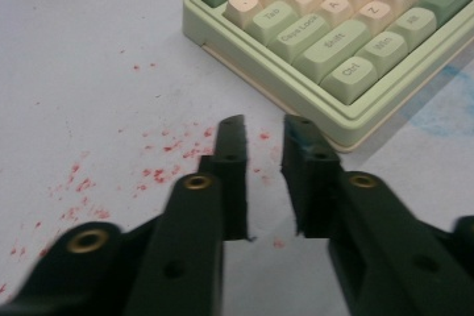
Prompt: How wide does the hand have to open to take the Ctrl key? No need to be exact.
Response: It's about 2 centimetres across.

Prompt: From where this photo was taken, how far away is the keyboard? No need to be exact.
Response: It's about 14 centimetres away.

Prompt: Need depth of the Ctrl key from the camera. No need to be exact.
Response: 13 centimetres, roughly.

